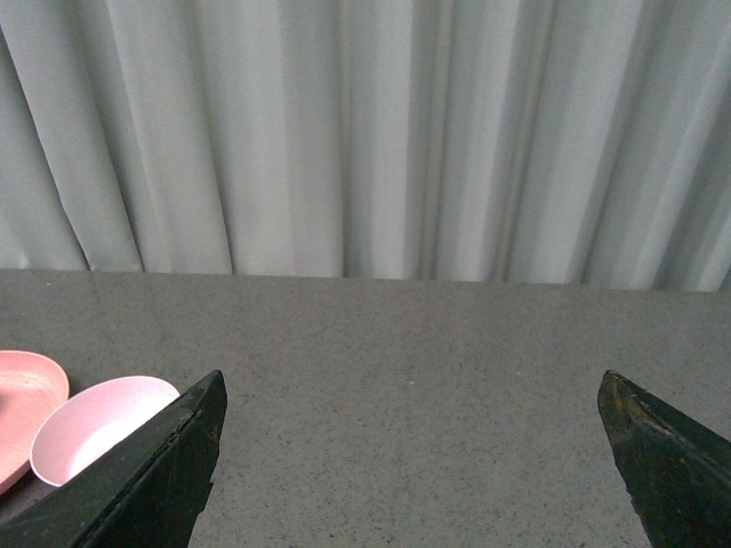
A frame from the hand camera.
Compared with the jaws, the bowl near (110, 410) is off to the left.
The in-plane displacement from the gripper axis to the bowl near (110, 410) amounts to 26 centimeters to the left and 26 centimeters down.
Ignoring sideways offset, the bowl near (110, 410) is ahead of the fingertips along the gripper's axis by 24 centimeters.
